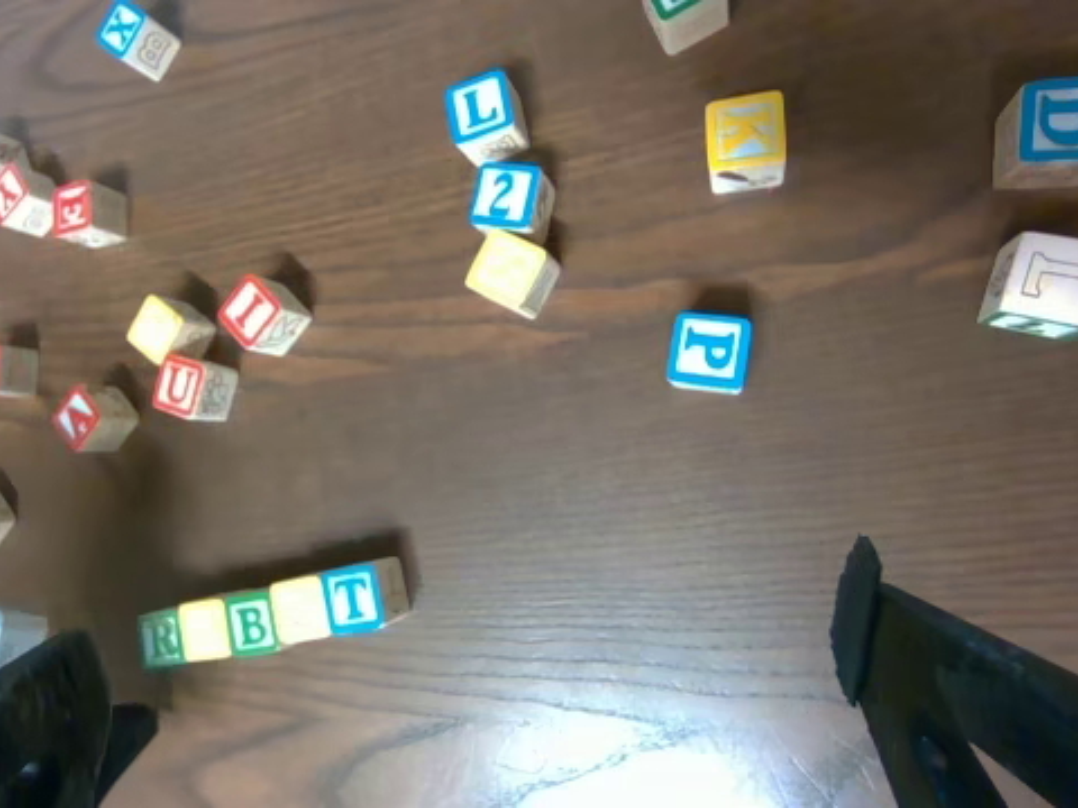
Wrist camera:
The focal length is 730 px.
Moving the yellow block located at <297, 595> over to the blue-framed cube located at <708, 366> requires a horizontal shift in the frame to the right.
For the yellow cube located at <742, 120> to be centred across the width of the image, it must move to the left.
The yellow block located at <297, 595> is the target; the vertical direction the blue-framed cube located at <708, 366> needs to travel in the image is down.
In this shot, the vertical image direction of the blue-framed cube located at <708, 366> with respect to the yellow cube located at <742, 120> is down.
